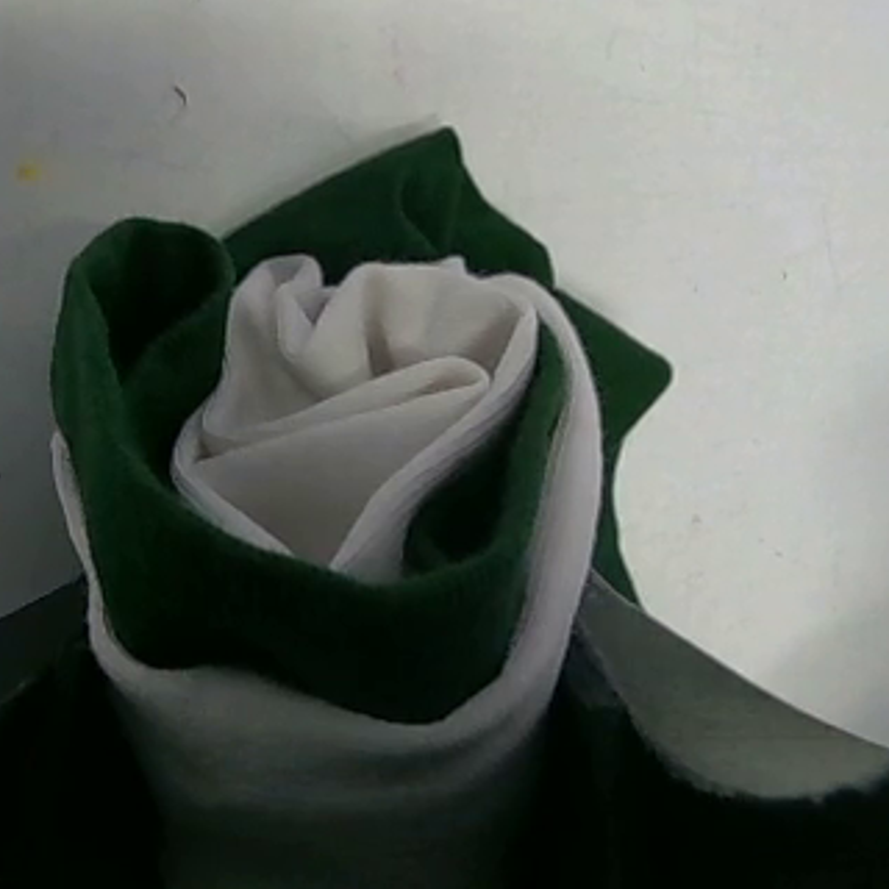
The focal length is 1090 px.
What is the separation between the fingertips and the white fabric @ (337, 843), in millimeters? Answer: It's 61 millimeters.
